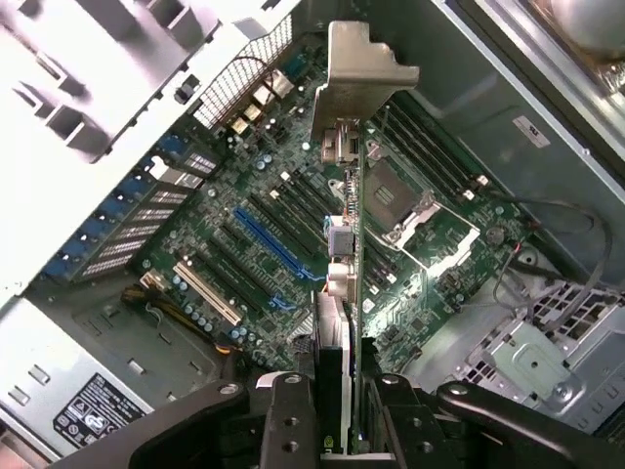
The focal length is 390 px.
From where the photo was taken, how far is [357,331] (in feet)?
0.43

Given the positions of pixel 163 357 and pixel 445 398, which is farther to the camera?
pixel 163 357

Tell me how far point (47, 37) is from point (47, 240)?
274 millimetres

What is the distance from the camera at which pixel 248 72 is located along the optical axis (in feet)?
1.07

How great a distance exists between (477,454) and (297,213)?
0.32 metres

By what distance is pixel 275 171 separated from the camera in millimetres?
393

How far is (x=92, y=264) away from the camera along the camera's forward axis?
0.30 metres

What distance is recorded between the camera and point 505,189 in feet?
1.30

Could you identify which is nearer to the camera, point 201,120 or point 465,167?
point 201,120

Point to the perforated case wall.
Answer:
[235, 59]

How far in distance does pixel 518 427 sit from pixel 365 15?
0.34m

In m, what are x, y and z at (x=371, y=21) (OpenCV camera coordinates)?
(0.053, -0.193, 0.337)

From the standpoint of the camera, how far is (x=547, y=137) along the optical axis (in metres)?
0.28

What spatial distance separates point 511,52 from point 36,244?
331 millimetres

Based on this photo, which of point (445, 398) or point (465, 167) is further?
point (465, 167)

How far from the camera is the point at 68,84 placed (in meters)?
0.38

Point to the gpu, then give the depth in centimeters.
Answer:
[341, 245], 14.3 centimeters

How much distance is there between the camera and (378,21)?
1.075ft

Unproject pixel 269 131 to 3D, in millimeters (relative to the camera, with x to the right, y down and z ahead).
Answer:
(-43, -109, 389)
